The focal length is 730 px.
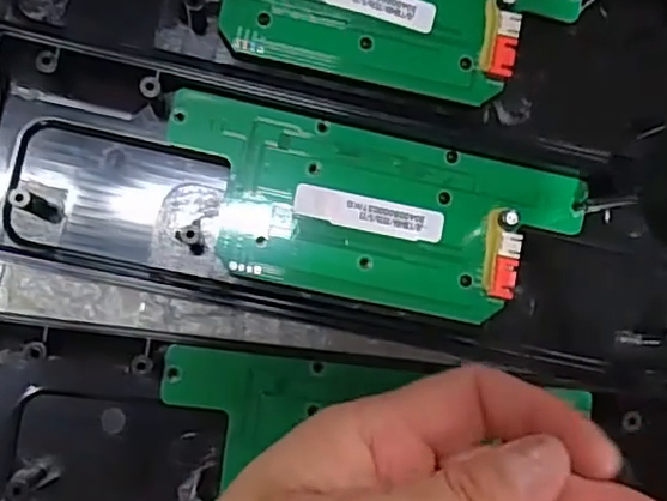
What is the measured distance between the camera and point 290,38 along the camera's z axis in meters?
0.238

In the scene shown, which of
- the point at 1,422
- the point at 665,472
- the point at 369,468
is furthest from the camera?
the point at 665,472

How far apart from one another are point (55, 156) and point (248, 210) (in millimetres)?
63

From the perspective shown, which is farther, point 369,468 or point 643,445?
point 643,445

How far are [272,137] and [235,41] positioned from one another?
3.3 cm

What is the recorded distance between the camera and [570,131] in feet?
0.837

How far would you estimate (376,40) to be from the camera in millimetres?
240

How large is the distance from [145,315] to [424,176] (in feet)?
0.337

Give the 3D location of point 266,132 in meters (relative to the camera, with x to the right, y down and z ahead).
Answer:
(-0.021, -0.038, 0.234)

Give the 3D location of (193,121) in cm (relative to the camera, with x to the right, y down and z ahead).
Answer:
(-4.4, -4.1, 23.1)

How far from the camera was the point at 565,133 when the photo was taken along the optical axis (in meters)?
0.255

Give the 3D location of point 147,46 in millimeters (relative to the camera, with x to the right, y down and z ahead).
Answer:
(-60, -66, 238)

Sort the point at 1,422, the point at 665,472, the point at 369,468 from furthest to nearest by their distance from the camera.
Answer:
the point at 665,472 → the point at 1,422 → the point at 369,468

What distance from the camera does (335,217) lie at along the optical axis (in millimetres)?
237

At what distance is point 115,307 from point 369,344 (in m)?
0.084

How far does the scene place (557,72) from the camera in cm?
25.8

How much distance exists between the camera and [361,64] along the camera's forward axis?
24.0 cm

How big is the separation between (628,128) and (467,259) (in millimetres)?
76

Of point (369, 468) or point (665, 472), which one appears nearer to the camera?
point (369, 468)

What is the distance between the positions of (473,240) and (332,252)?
1.85 inches

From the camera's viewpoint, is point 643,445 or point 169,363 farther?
point 643,445

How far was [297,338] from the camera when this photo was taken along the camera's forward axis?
0.801ft

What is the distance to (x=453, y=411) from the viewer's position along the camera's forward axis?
183mm
